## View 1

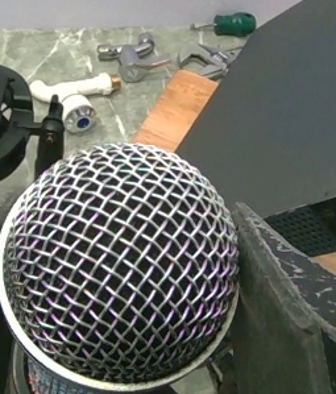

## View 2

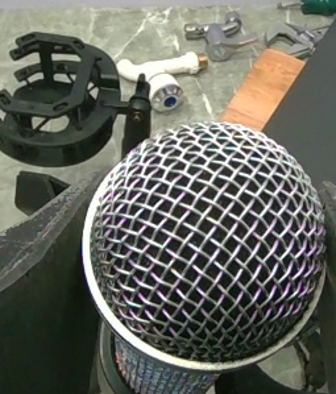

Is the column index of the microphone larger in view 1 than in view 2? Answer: No.
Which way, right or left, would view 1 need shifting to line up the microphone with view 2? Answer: Right.
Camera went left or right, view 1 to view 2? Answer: Left.
